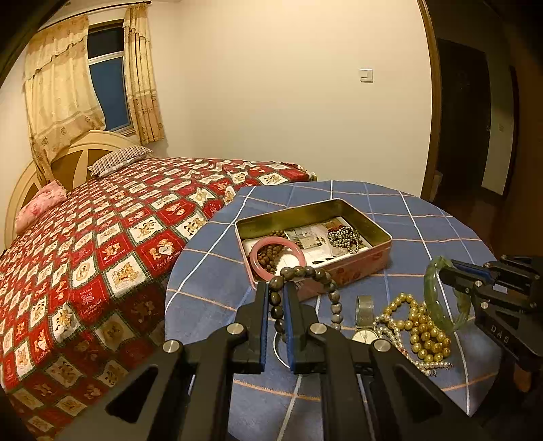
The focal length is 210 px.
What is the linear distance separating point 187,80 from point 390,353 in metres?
2.828

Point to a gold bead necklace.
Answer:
[421, 326]

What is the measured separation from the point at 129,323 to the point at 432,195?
2304mm

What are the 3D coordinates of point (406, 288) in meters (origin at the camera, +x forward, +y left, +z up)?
(0.239, -0.182, -0.075)

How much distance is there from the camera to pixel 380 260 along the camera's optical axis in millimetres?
263

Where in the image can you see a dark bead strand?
(344, 237)

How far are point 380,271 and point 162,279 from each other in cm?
38.1

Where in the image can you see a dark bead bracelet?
[307, 273]

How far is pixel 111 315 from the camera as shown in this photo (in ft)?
0.921

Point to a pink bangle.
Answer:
[277,248]

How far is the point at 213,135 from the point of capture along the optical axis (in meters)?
2.080

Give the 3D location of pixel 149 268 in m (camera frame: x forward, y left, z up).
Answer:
(0.342, 0.235, -0.065)

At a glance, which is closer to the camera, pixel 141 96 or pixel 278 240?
pixel 278 240

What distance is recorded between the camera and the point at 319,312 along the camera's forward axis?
0.232 m

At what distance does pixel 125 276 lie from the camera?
1.036 feet

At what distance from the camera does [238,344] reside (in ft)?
0.226

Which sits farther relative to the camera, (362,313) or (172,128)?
(172,128)

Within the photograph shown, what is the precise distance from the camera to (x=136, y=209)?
1.742 ft

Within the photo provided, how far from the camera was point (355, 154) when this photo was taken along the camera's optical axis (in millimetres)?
1349

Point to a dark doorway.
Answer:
(475, 129)

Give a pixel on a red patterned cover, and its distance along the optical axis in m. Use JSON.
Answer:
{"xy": [102, 244], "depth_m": 0.378}

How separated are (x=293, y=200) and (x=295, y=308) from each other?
39.5 cm

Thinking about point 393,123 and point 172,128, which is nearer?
point 393,123
